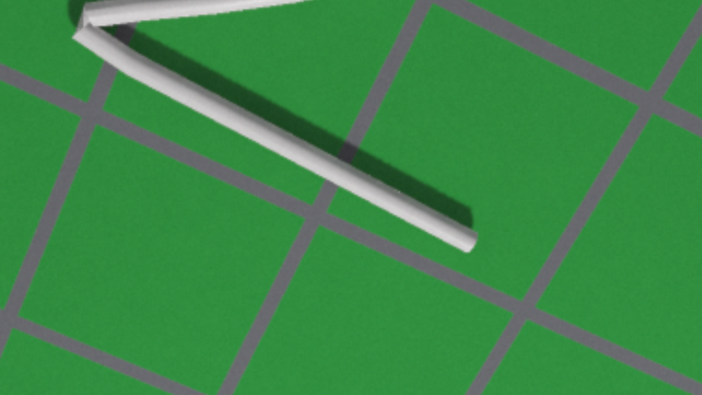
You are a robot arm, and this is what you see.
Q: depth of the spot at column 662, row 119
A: about 151 mm
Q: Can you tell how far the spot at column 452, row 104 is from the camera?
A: about 148 mm
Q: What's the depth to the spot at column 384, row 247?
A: about 155 mm
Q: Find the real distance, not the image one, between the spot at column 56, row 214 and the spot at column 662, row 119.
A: about 104 mm
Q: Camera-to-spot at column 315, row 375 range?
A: about 161 mm
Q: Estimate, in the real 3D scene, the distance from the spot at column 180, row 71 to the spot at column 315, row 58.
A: about 22 mm
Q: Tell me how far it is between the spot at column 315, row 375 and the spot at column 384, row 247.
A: about 28 mm
